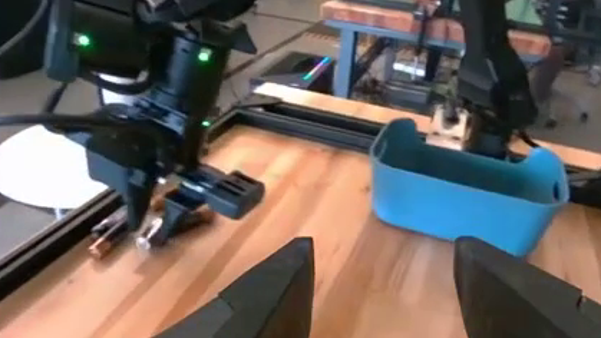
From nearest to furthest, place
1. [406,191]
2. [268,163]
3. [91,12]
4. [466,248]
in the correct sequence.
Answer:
1. [466,248]
2. [91,12]
3. [406,191]
4. [268,163]

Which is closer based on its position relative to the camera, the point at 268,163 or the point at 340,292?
the point at 340,292

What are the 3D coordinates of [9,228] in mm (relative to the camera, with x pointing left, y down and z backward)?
(1103, 228, -1878)

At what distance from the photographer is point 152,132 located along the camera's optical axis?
392 mm

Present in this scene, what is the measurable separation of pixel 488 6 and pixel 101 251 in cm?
45.6

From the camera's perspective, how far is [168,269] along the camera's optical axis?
43.7 cm

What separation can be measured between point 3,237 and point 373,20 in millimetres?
1580

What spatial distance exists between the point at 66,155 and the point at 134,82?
71.6 cm

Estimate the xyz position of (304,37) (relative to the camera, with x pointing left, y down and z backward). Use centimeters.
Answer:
(-5.0, -119.1, -426.4)

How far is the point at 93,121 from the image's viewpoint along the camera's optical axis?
0.384 m

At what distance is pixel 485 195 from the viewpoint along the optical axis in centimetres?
43.1

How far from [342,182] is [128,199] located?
0.264 m

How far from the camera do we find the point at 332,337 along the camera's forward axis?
37.4cm

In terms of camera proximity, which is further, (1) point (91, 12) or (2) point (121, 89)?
(2) point (121, 89)

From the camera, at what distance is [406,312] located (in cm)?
39.9

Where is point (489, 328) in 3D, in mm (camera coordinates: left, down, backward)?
(-36, 30, -84)

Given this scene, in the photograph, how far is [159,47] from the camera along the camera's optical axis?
378 millimetres

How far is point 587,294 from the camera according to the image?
425 mm

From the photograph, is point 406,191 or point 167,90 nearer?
point 167,90

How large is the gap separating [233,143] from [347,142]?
0.528 feet

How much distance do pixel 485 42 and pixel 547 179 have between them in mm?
170

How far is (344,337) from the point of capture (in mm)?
374

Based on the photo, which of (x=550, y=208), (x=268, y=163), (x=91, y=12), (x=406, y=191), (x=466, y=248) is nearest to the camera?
(x=466, y=248)
